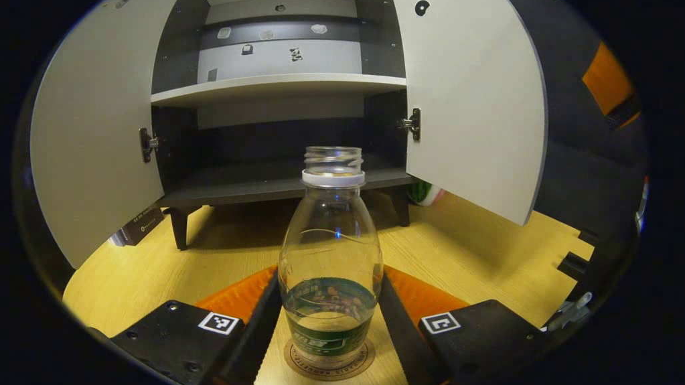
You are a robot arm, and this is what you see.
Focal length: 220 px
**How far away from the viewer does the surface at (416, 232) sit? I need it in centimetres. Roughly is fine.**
43 cm

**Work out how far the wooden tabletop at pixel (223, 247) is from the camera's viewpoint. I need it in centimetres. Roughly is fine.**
36 cm

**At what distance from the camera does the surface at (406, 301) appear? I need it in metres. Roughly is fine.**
0.10 m

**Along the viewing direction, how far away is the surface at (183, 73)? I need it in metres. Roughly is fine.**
0.33 m

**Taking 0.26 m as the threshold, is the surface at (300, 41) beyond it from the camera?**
Yes

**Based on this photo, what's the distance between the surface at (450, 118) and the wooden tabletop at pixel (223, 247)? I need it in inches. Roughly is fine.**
18 in

